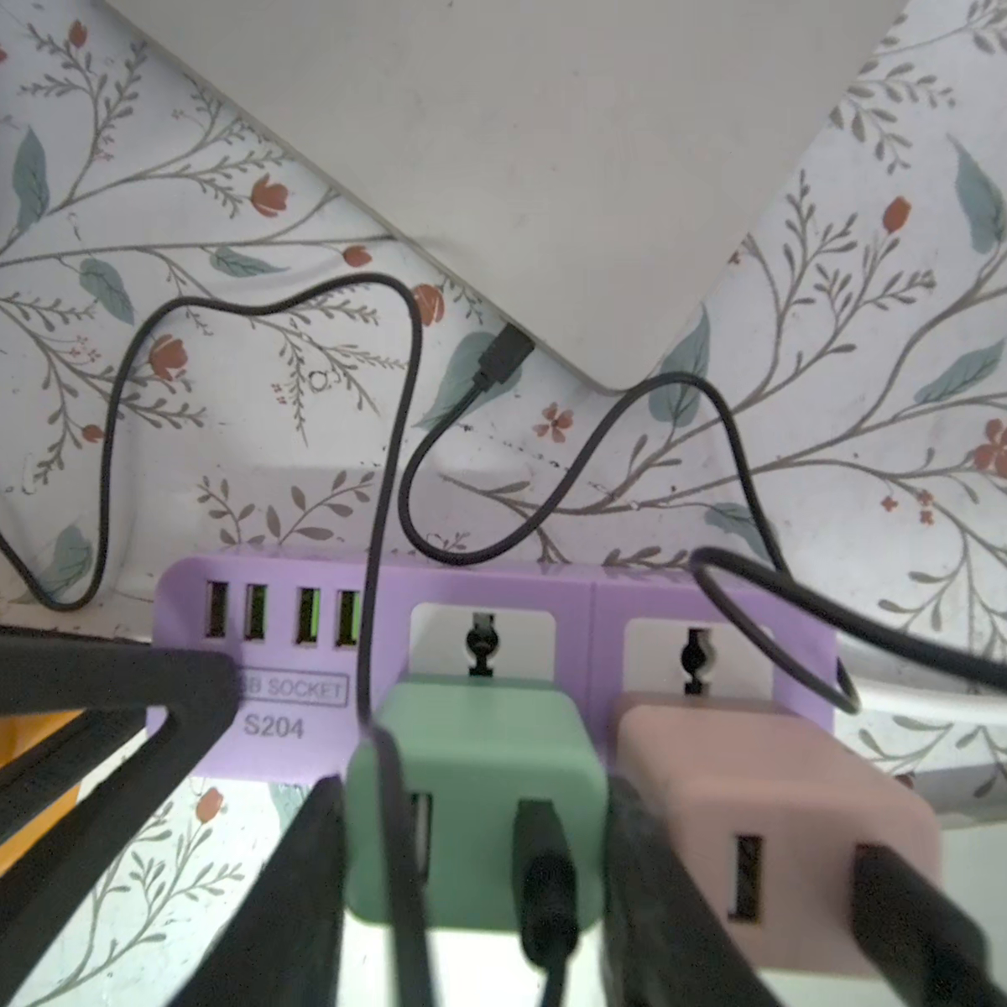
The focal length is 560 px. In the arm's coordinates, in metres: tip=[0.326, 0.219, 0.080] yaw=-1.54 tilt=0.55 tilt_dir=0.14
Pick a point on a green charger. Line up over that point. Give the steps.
Green charger: at (482, 760)
Going straight down, the gripper lands at: (476, 815)
Offset right in the picture ≈ 0.001 m
Offset up in the picture ≈ 0.010 m
Picture right, in the arm's axes = (cos(yaw), sin(yaw)) = (cos(-1.54), sin(-1.54)) = (0.031, -1.000)
Picture up, in the arm's axes = (-sin(yaw), cos(yaw)) = (1.000, 0.031)
Move = offset right × picture right + offset up × picture up = 0.001 × (0.031, -1.000) + 0.010 × (1.000, 0.031) = (0.010, -0.001) m
New position = tip + move = (0.326, 0.219) + (0.010, -0.001) = (0.336, 0.218) m
Distance to move = √(0.010² + (-0.001)²) = 0.010 m
Lined up before the move (within 0.02 m)? 0.010 < 0.02, so yes
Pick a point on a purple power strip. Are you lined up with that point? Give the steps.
Purple power strip: at (292, 736)
Going straight down, the gripper lands at: (476, 815)
Offset right in the picture ≈ -0.045 m
Offset up in the picture ≈ 0.000 m
Picture right, in the arm's axes = (cos(yaw), sin(yaw)) = (cos(-1.54), sin(-1.54)) = (0.031, -1.000)
Picture up, in the arm's axes = (-sin(yaw), cos(yaw)) = (1.000, 0.031)
Move = offset right × picture right + offset up × picture up = -0.045 × (0.031, -1.000) + 0.000 × (1.000, 0.031) = (-0.001, 0.045) m
New position = tip + move = (0.326, 0.219) + (-0.001, 0.045) = (0.325, 0.264) m
Distance to move = √((-0.001)² + 0.045²) = 0.045 m
Lined up (within 0.02 m)? 0.045 ≥ 0.02, so no
